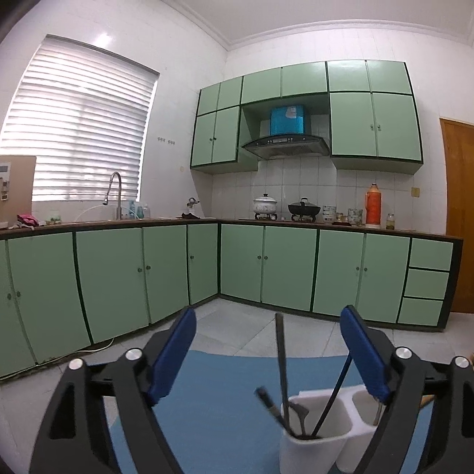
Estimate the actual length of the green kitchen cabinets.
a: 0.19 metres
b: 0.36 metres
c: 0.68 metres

c: 0.68 metres

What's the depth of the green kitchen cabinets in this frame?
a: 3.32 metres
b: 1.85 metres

b: 1.85 metres

